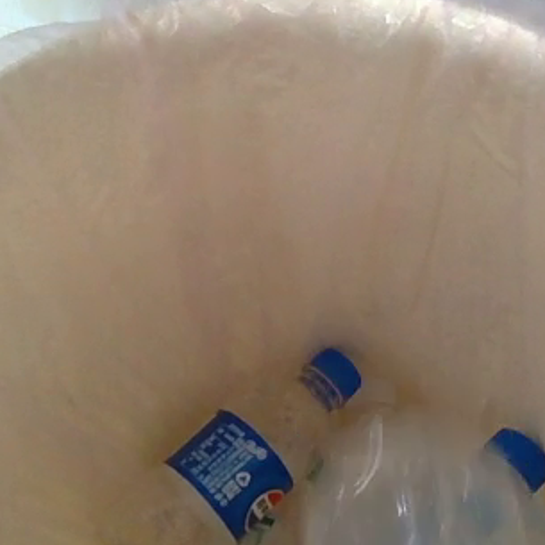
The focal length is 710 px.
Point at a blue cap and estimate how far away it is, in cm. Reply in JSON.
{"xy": [329, 367], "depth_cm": 39.4}
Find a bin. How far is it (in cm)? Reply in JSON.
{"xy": [374, 154], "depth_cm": 25.8}
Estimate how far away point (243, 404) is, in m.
0.40
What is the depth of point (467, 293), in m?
0.30
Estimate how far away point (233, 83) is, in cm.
24.3
